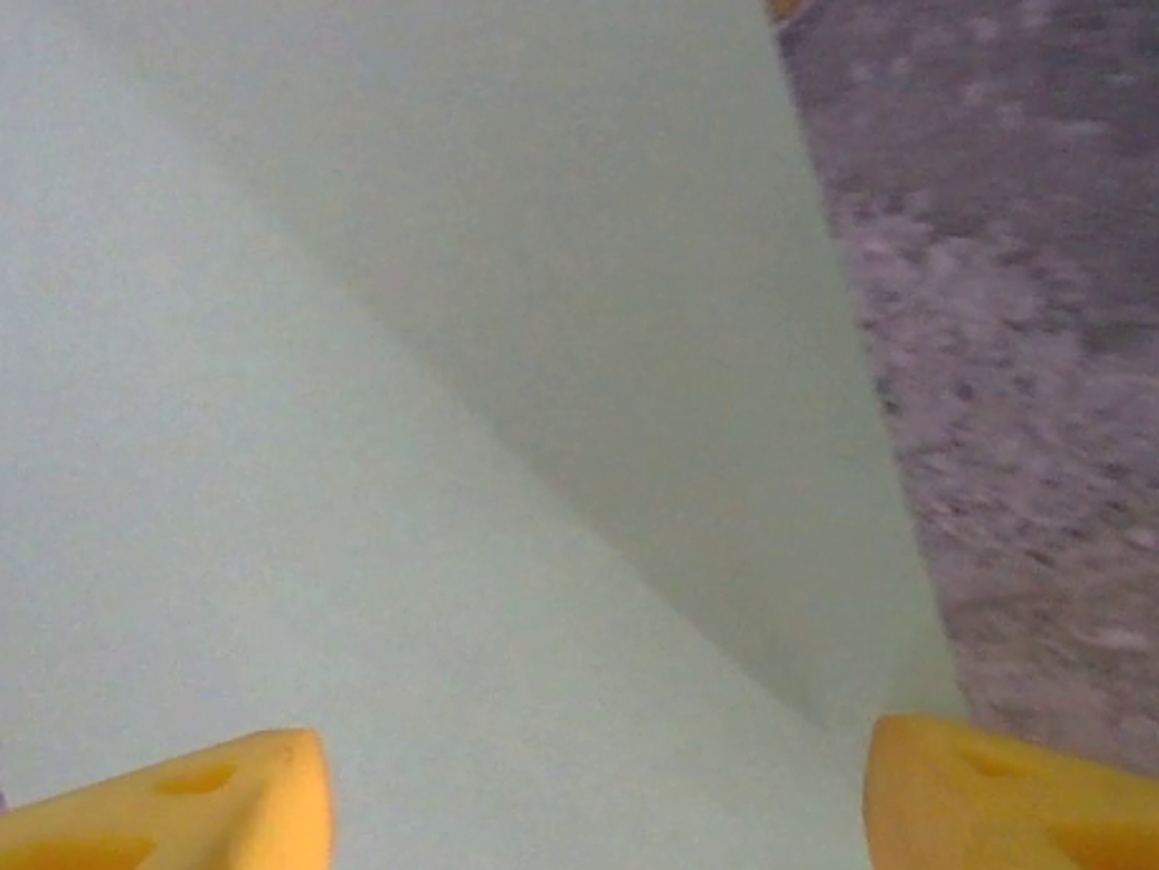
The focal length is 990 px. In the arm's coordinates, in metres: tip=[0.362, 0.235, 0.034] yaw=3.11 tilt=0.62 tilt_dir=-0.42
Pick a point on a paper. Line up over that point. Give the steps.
Paper: at (295, 178)
Where the gripper would land: (683, 695)
Gap right in the picture ≈ -0.050 m
Gap up in the picture ≈ 0.055 m
Picture right, in the arm's axes = (cos(yaw), sin(yaw)) = (cos(3.11), sin(3.11)) = (-1.000, 0.032)
Picture up, in the arm's axes = (-sin(yaw), cos(yaw)) = (-0.032, -1.000)
Move = gap right * picture right + gap up * picture up = -0.050 * (-1.000, 0.032) + 0.055 * (-0.032, -1.000) = (0.048, -0.057) m
Goal = tip + move = (0.362, 0.235) + (0.048, -0.057) = (0.410, 0.178) m
Distance to move = sqrt(0.048^2 + (-0.057)^2) = 0.075 m
Already lined up (within 0.02 m)? 0.075 >= 0.02, so no
